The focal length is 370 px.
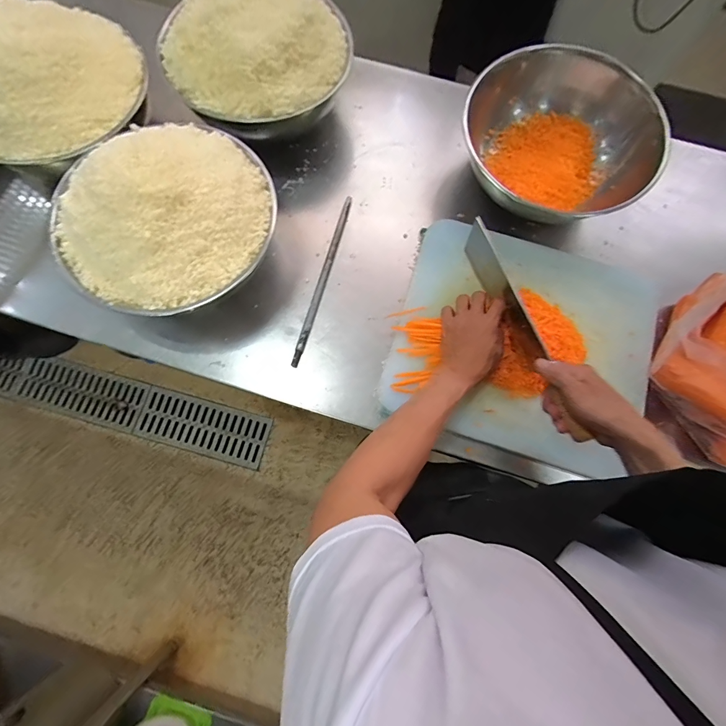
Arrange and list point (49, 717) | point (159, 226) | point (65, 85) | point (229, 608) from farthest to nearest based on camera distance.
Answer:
point (229, 608) > point (49, 717) > point (65, 85) > point (159, 226)

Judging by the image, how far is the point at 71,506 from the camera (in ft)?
4.577

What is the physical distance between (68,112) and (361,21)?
1361 millimetres

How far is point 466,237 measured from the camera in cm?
61.0

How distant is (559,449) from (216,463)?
1250 millimetres

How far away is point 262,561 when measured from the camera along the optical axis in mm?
1351

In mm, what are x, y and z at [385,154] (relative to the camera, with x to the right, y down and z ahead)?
(43, -391, 690)

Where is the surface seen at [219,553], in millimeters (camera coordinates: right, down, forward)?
(-527, 698, 1348)

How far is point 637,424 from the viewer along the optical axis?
0.399 meters

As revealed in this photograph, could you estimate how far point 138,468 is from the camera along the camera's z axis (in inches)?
55.53

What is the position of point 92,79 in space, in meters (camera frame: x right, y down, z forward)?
(-0.405, -0.424, 0.550)

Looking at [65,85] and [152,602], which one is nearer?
[65,85]

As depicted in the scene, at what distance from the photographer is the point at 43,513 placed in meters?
1.388

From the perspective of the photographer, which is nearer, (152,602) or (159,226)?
(159,226)

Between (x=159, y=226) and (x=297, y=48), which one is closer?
(x=159, y=226)

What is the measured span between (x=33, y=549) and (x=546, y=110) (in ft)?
6.692

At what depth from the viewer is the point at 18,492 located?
4.623 ft

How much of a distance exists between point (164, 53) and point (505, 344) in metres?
0.726

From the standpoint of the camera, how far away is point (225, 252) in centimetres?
50.1

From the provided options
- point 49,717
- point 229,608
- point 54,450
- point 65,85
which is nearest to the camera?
point 65,85

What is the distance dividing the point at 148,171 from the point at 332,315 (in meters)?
0.312

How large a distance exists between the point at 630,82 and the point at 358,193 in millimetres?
470

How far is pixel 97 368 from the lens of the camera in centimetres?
149.8
